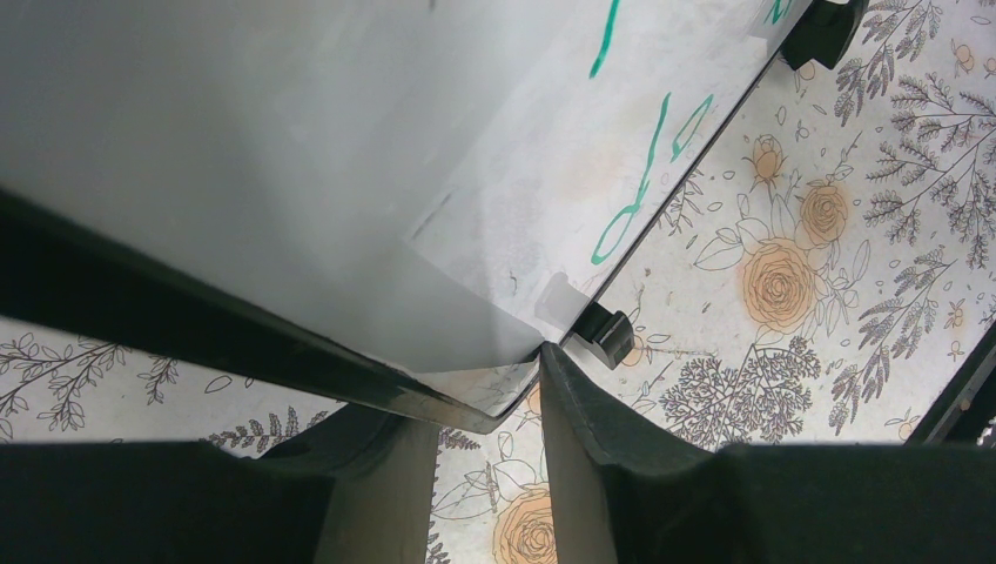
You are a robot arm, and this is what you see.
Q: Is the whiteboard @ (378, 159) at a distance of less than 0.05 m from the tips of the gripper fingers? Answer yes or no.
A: No.
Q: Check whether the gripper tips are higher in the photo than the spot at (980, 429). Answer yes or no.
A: Yes.
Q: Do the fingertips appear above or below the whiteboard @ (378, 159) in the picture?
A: Below.
